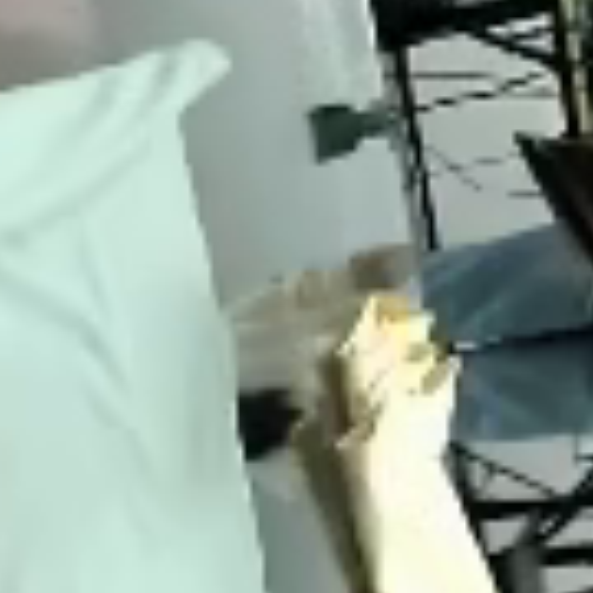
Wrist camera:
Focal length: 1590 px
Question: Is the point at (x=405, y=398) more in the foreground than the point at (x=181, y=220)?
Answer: No.

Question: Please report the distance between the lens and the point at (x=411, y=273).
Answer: 121.4 centimeters.

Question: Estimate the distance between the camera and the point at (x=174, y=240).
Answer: 75.3 centimeters.

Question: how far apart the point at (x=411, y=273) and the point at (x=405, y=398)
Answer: 19.4 centimeters.

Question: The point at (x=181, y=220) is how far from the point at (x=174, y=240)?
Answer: 1.4 centimeters.

